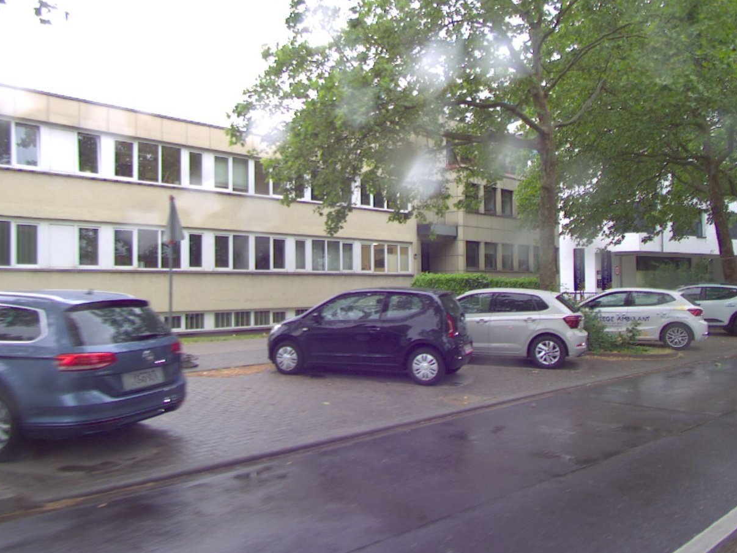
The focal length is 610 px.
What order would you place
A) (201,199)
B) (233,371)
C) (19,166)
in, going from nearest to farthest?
1. (233,371)
2. (19,166)
3. (201,199)

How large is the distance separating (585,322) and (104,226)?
14042 mm

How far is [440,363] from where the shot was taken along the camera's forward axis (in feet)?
30.9

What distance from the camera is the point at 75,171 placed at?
1784 centimetres

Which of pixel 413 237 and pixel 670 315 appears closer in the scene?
pixel 670 315

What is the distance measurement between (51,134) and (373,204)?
13919 mm

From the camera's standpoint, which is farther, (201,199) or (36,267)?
(201,199)

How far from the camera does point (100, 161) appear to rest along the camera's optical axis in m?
18.4

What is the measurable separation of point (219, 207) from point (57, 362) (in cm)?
1692

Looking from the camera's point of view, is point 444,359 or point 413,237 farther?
point 413,237

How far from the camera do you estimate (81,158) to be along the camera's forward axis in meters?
19.7

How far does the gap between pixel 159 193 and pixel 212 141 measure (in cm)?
281

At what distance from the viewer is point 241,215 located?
870 inches

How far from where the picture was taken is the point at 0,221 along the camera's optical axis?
16.2 m

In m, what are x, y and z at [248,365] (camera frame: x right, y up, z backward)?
(-2.19, -1.56, -10.96)

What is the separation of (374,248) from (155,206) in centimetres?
1345

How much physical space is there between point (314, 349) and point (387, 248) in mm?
18010

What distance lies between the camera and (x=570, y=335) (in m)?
11.4

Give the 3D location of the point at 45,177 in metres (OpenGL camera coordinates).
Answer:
(-9.54, 2.82, -17.14)

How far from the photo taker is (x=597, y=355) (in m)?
13.4

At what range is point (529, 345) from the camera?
11.7 metres

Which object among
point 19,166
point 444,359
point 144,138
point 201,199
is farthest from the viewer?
point 201,199

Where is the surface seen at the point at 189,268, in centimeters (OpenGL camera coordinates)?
(-623, 26, -2060)
